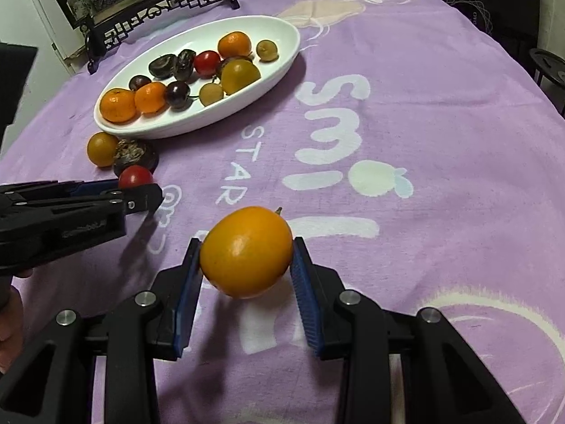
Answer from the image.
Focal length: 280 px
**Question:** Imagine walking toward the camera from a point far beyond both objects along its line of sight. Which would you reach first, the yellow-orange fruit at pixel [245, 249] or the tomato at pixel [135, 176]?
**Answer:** the tomato

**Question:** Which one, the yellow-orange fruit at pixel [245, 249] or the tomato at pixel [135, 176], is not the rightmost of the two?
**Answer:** the tomato

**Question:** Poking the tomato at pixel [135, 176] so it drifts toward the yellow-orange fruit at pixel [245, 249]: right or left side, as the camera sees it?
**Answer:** left

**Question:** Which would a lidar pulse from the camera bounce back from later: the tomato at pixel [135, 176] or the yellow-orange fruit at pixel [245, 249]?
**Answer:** the tomato

